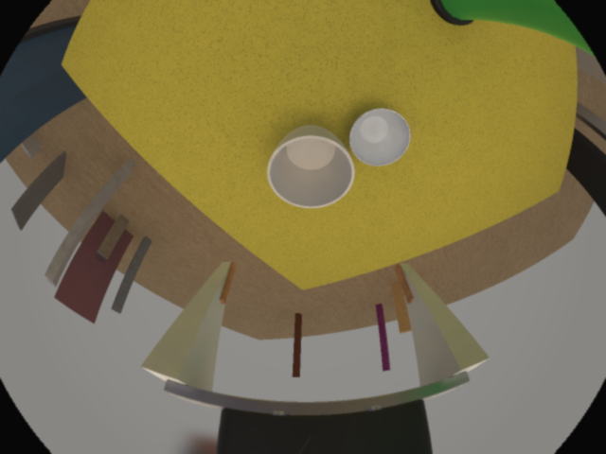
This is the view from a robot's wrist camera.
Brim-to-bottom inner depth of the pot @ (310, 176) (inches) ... 3.7 inches
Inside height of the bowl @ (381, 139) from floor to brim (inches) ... 1.7 inches
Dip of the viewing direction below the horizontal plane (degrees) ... 42 deg
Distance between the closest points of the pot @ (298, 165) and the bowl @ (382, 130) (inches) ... 0.4 inches
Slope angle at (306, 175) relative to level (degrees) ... 74 deg
